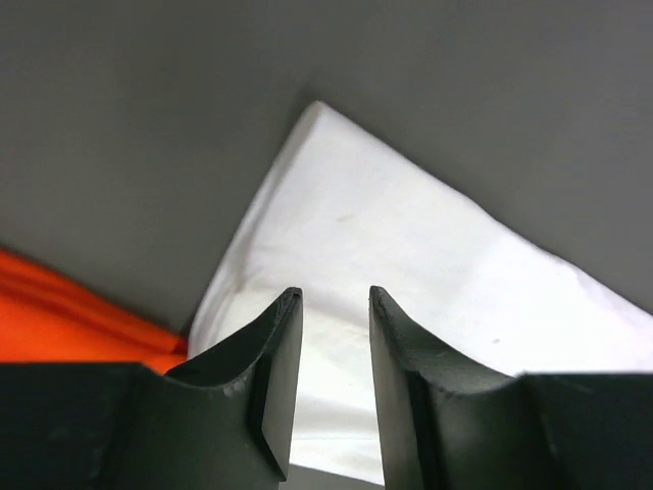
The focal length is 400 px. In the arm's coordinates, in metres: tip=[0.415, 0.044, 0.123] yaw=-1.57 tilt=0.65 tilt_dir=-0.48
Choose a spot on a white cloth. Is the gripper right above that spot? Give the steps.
White cloth: at (345, 218)
Going straight down, the gripper lands at: (279, 230)
Offset right in the image ≈ 0.042 m
Offset up in the image ≈ 0.003 m
Image right, in the arm's axes = (cos(yaw), sin(yaw)) = (cos(-1.57), sin(-1.57)) = (0.001, -1.000)
Image up, in the arm's axes = (-sin(yaw), cos(yaw)) = (1.000, 0.001)
Move = offset right × image right + offset up × image up = 0.042 × (0.001, -1.000) + 0.003 × (1.000, 0.001) = (0.003, -0.042) m
Target = tip + move = (0.415, 0.044) + (0.003, -0.042) = (0.418, 0.002) m
Length of the move = √(0.003² + (-0.042)²) = 0.042 m
Lined up (within 0.02 m)? 0.042 ≥ 0.02, so no
